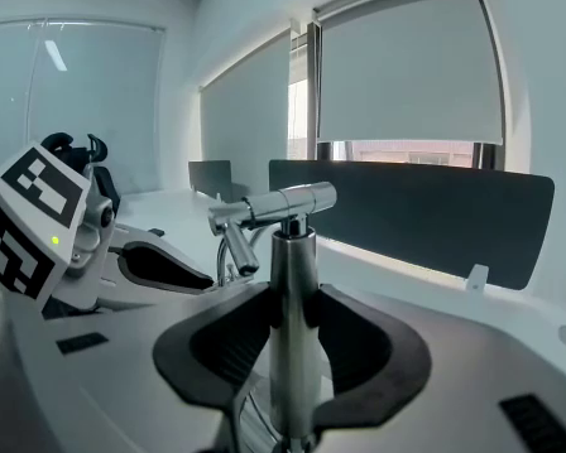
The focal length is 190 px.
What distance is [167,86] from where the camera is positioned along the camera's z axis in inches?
54.38

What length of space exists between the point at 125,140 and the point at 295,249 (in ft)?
6.69

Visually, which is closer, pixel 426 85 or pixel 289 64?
pixel 426 85

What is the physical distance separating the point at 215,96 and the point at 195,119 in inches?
17.10

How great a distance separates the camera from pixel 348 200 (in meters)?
0.50

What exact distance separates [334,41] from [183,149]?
5.319 feet

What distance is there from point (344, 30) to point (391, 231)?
862 millimetres

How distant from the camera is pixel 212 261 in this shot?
505 millimetres

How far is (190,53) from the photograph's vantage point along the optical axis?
131.2 cm

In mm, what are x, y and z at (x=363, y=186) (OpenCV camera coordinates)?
(207, -101, 459)

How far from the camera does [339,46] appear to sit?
583 millimetres

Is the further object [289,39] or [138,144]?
[138,144]

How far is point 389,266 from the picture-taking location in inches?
18.20

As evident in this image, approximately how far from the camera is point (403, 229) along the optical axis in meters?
0.41

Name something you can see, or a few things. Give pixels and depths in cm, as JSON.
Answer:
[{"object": "upright post", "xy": [293, 290], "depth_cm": 10.5}]

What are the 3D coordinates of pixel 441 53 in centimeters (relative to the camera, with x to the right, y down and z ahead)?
(52.2, -55.3, 34.6)

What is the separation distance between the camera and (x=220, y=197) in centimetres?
115.3
